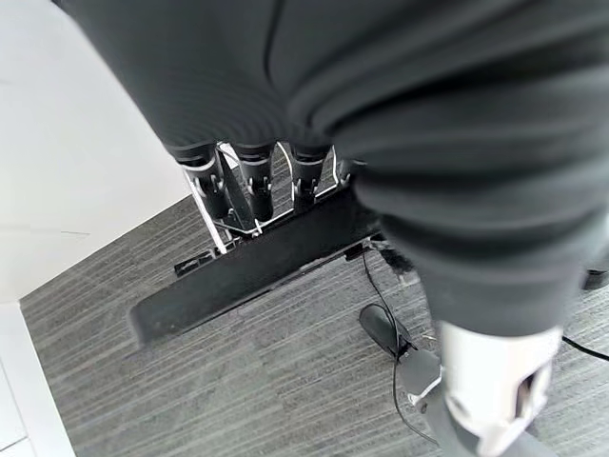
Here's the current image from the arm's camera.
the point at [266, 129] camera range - 9 centimeters.
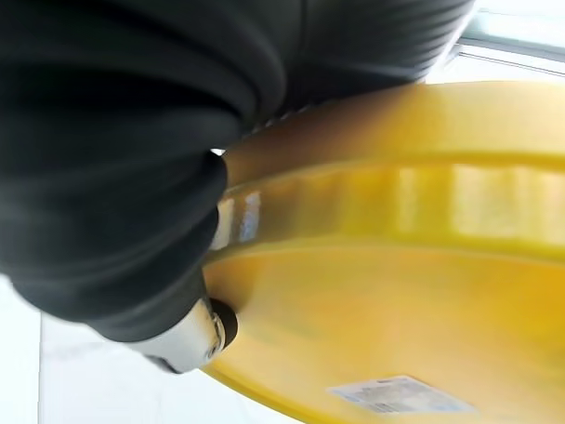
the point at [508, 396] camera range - 15 centimeters.
